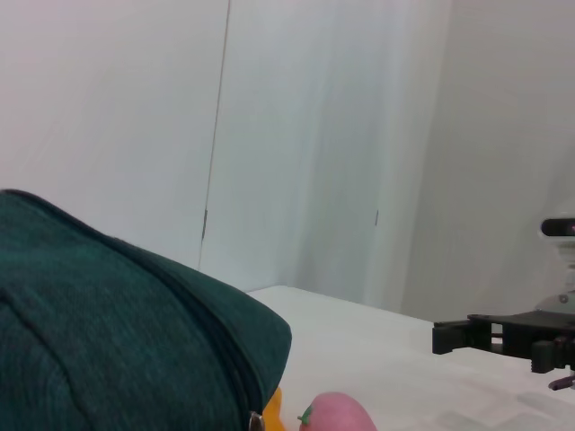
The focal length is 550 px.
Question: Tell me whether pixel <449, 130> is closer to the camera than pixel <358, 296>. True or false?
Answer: False.

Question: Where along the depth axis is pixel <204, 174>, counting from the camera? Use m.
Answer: Pixel <204, 174> appears at a camera distance of 0.78 m.

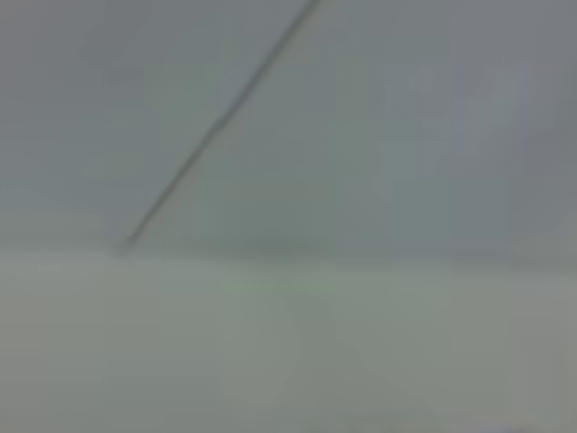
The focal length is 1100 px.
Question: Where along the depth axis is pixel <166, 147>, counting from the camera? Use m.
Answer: Pixel <166, 147> appears at a camera distance of 0.51 m.

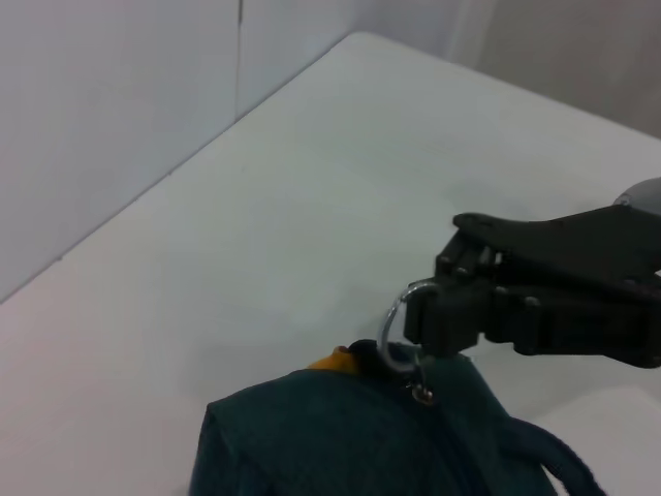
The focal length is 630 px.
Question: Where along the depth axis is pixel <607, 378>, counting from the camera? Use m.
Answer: Pixel <607, 378> appears at a camera distance of 0.48 m.

